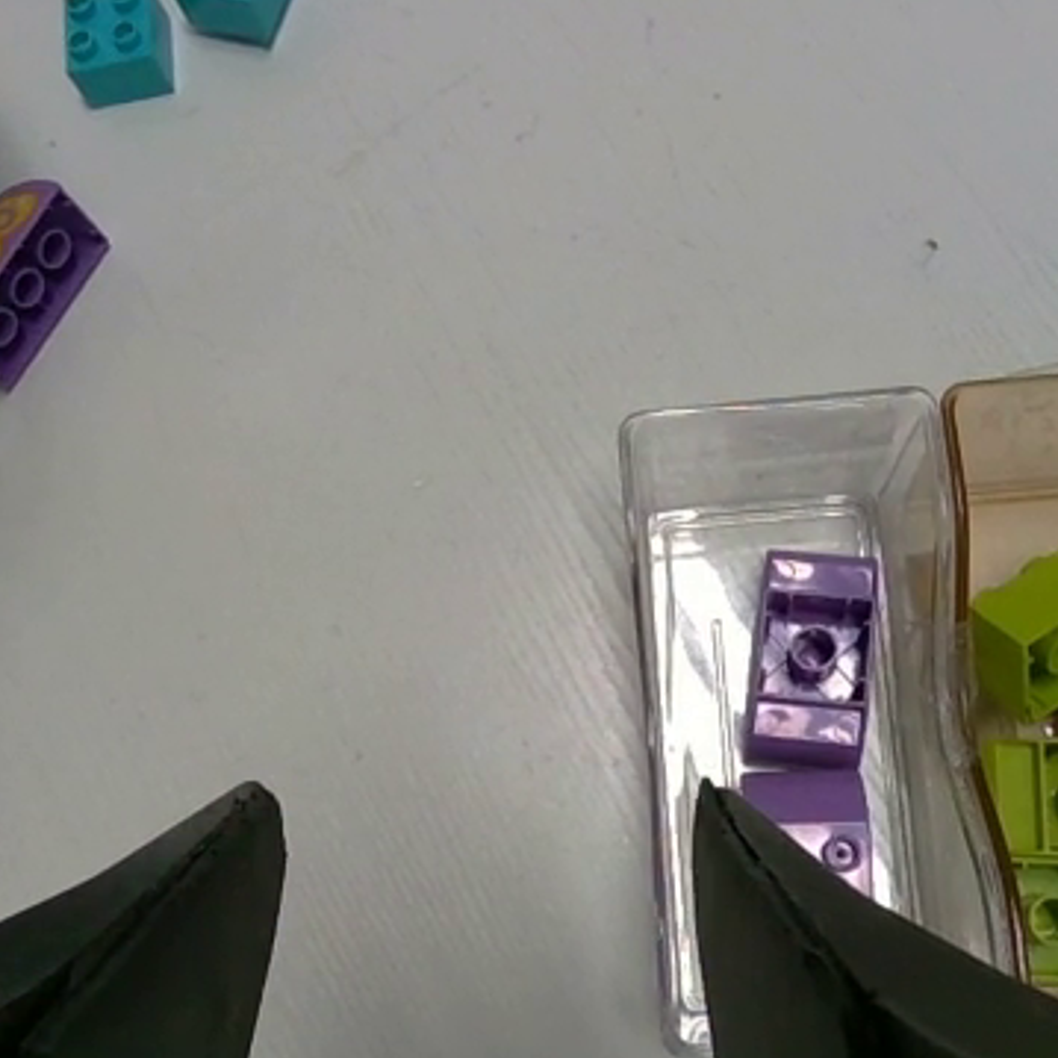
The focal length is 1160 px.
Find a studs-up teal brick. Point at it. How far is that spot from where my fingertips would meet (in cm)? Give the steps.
Where the fingertips would meet: at (485, 815), depth ≈ 14.9 cm
Studs-up teal brick: at (116, 27), depth ≈ 39.4 cm
Ahead = object depth - fingertip depth = 39.4 - 14.9 = 24.5 cm
Right of the fingertips ≈ -13.8 cm
Down from the fingertips ≈ -24.4 cm
Total distance = √(ahead² + right² + down²) = √(24.5² + (-13.8)² + (-24.4)²) = 37.2 cm
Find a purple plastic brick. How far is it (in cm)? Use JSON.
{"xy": [33, 249], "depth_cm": 37.7}
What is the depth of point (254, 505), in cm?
37.7
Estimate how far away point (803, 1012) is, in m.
0.09
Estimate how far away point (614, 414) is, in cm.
36.9
